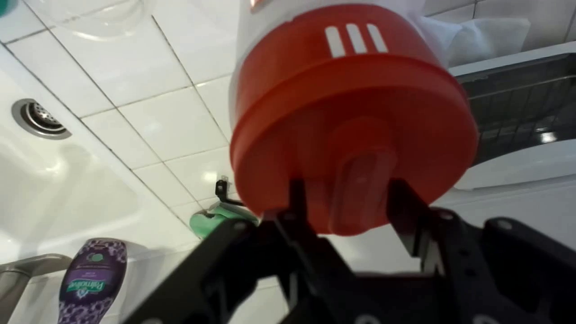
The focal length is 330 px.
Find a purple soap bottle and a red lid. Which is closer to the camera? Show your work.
Purple soap bottle: at (96, 270), depth ≈ 61.3 cm
Red lid: at (354, 117), depth ≈ 13.3 cm
Depths: 13.3 < 61.3
Closer: red lid
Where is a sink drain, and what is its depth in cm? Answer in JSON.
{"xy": [34, 119], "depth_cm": 70.7}
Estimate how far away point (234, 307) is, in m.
0.112
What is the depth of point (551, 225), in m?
0.309
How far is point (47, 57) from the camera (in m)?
0.377
